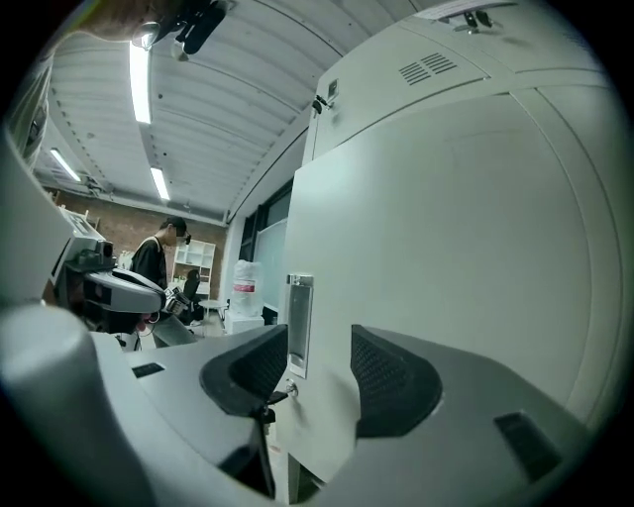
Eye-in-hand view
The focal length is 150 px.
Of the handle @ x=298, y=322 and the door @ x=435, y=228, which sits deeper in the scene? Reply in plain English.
The handle is deeper.
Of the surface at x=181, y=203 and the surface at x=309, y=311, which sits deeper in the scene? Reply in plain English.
The surface at x=181, y=203 is deeper.
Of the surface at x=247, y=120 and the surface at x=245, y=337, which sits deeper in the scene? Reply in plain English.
The surface at x=247, y=120 is deeper.
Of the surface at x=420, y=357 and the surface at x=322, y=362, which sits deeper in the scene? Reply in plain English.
The surface at x=322, y=362 is deeper.
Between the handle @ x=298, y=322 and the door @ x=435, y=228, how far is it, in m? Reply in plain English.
Approximately 0.175 meters.
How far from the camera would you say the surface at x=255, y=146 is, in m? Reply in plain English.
The depth is 1.727 meters.
